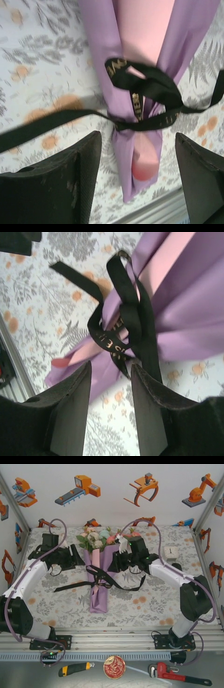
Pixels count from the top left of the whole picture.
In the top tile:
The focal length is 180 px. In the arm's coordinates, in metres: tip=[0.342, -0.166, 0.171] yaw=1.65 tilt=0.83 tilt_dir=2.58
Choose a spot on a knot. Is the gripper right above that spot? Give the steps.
Knot: at (147, 93)
Going straight down, the gripper lands at: (82, 103)
Gap right in the image ≈ 0.081 m
Gap up in the image ≈ 0.017 m
Image right, in the arm's axes = (cos(yaw), sin(yaw)) = (cos(1.65), sin(1.65)) = (-0.079, 0.997)
Image up, in the arm's axes = (-sin(yaw), cos(yaw)) = (-0.997, -0.079)
Move = gap right × image right + gap up × image up = 0.081 × (-0.079, 0.997) + 0.017 × (-0.997, -0.079) = (-0.023, 0.079) m
Goal = tip + move = (0.342, -0.166) + (-0.023, 0.079) = (0.319, -0.087) m
Length of the move = √((-0.023)² + 0.079²) = 0.082 m
Lined up (within 0.02 m)? 0.082 ≥ 0.02, so no
